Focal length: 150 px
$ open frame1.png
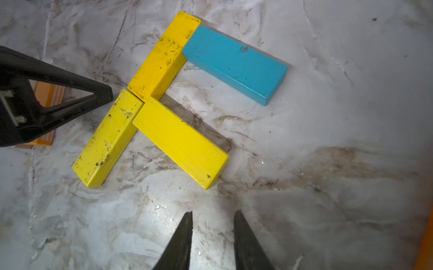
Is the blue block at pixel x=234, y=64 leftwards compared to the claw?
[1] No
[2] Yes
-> 1
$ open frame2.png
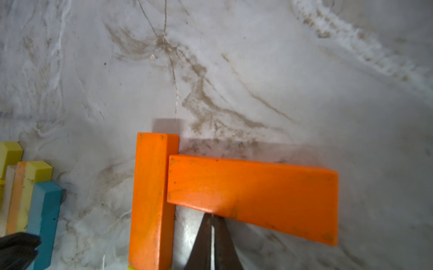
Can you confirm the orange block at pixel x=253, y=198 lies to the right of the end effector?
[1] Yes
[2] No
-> 1
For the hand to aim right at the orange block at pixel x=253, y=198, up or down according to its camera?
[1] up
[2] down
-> 1
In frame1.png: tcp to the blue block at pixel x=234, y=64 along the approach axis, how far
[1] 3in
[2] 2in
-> 1
